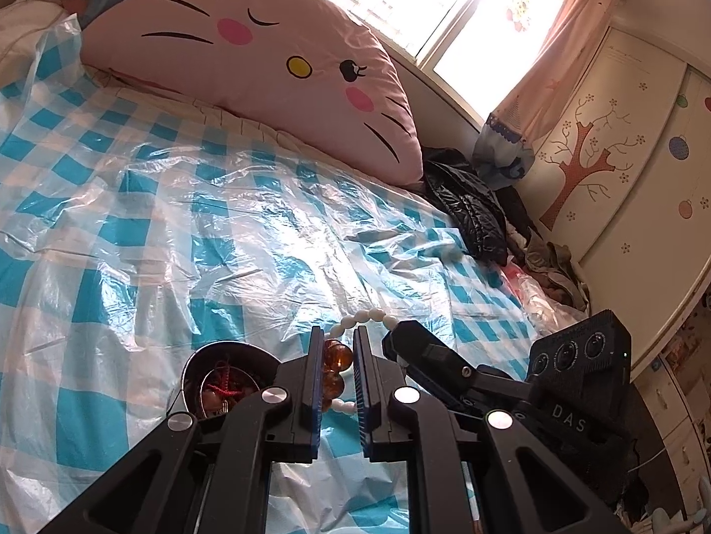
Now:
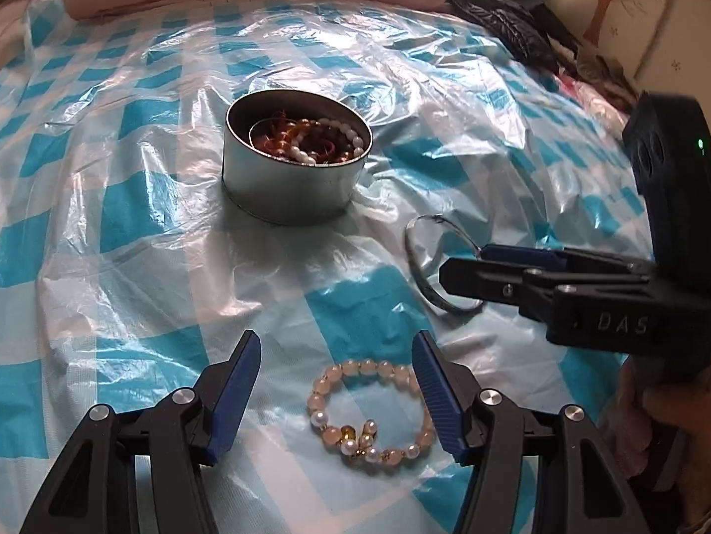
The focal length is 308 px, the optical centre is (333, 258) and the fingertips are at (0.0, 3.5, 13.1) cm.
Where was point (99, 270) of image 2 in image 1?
[58, 480]
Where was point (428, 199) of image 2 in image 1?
[345, 468]
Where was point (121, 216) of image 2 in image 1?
[76, 435]
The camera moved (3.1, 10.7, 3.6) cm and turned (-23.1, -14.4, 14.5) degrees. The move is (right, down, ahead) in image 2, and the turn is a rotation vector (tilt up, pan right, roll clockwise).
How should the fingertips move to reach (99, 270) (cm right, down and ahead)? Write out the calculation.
In image 1: (58, 480)
Lens distortion: too large to triangulate
Estimated depth ≈ 13.3 cm
Right of the camera ≈ -12.9 cm
Down from the camera ≈ 0.7 cm
From the fingertips = (right, down, depth) - fingertips = (-12.9, 0.7, 13.3) - (0.0, 3.5, 13.1) = (-12.9, -2.8, 0.2) cm
Between the fingers? no
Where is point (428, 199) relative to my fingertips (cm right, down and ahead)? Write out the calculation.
In image 1: (345, 468)
Lens distortion: too large to triangulate
Estimated depth ≈ 22.1 cm
Right of the camera ≈ 7.1 cm
Down from the camera ≈ -4.5 cm
From the fingertips = (right, down, depth) - fingertips = (7.1, -4.5, 22.1) - (0.0, 3.5, 13.1) = (7.1, -8.0, 9.0) cm
Between the fingers? no
